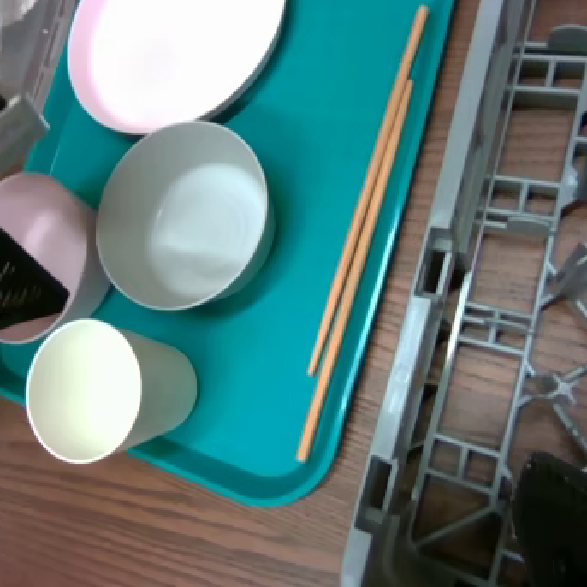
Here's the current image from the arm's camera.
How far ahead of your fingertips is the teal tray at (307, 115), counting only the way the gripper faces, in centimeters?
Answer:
~31.2 cm
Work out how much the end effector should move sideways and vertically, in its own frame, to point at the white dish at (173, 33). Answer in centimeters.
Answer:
left 5.9 cm, then up 6.5 cm
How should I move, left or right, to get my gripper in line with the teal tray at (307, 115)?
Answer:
right
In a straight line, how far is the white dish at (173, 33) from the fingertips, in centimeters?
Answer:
~40.4 cm
